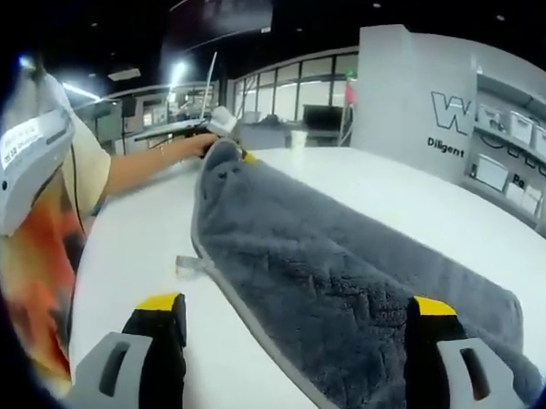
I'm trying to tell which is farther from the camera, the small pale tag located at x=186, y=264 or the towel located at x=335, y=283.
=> The small pale tag
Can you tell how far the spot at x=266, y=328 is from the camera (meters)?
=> Approximately 0.131 metres
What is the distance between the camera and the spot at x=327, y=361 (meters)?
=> Approximately 0.102 metres
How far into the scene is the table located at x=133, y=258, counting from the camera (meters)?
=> Approximately 0.195 metres
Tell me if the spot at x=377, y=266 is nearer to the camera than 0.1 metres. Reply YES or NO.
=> NO
